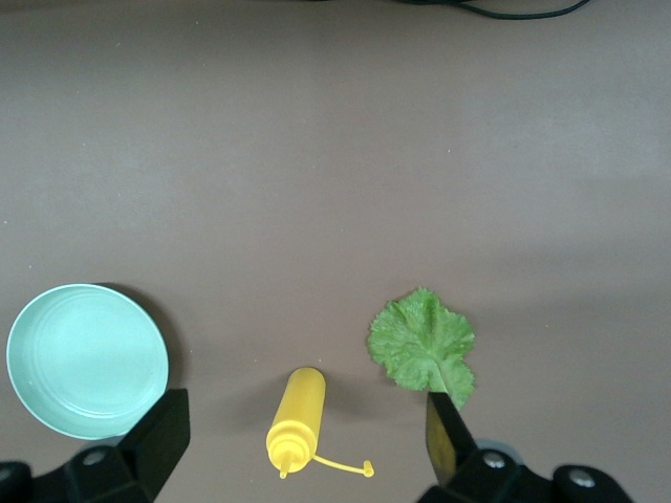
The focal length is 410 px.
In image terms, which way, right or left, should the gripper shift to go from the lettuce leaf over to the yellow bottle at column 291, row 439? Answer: Left
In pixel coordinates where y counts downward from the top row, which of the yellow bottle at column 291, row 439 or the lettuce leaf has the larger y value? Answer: The yellow bottle
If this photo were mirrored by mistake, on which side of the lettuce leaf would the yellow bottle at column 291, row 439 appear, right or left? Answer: Right
